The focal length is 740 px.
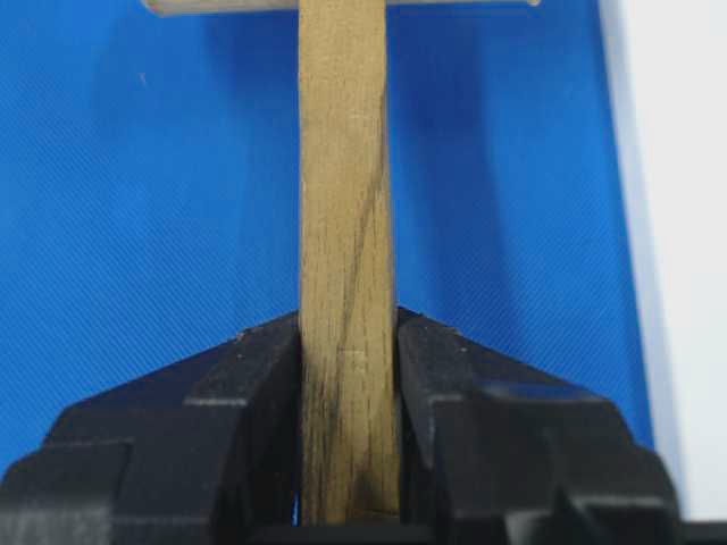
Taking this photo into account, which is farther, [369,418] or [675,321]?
[675,321]

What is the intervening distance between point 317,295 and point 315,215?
15mm

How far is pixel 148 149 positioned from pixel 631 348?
0.149 meters

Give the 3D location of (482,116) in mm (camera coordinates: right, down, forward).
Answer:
(38, -51, 225)

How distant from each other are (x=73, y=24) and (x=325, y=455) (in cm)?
17.1

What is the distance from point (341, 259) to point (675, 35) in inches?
6.77

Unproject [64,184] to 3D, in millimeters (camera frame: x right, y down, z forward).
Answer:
(-85, -29, 214)

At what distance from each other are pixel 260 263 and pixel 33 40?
0.339ft

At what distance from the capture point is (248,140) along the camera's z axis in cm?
21.7

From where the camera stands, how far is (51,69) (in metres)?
0.224

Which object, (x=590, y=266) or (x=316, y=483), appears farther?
(x=590, y=266)

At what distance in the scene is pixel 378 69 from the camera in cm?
13.9

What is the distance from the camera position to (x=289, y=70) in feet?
0.736

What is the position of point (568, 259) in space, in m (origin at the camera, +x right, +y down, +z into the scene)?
(0.060, -0.007, 0.212)

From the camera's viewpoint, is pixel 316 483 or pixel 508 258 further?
pixel 508 258

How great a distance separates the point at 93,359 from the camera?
0.199 meters

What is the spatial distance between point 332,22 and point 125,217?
0.324ft

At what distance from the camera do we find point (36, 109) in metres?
0.220

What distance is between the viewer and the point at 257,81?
0.732 feet

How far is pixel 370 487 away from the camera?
0.126m

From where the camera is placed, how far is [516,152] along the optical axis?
222 millimetres
